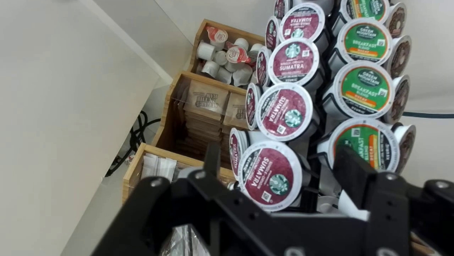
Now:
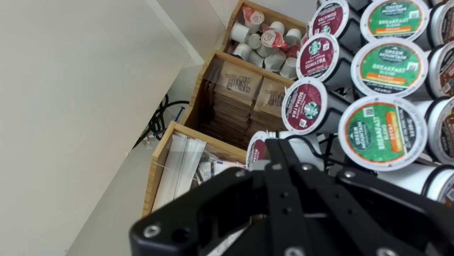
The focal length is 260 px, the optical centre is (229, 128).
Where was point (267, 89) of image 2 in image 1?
[234, 103]
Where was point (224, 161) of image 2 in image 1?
hidden
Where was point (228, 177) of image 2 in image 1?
on the gripper
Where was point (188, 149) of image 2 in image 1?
[160, 168]
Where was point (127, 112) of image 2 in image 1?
[98, 137]
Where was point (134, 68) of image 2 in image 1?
[103, 93]
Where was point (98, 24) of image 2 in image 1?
[63, 55]
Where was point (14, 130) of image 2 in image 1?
out of view
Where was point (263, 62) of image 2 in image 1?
[231, 76]
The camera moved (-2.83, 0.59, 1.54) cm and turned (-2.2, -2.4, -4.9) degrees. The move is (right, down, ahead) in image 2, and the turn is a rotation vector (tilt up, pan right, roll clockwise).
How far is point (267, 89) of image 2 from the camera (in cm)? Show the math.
Same point in image 1: (234, 103)
Lens distortion: small
With the camera's turn undone = (234, 103) rotated by (2.2, 2.4, 4.9) degrees = (248, 94)
Disparity in x = 248 - 267 = -19 px
Pixels from centre = 248 - 229 = 19 px
Depth = (focal length · move right - pixels from centre · move ahead) / disparity = (260 · (-2.83) - 19 · 1.54) / (-19) = (-735.8 - 29.26) / (-19) = -765.06 / (-19) = 40.3 cm
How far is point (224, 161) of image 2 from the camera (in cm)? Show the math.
Same point in image 1: hidden, so can't triangulate
Depth ≈ 34.3 cm
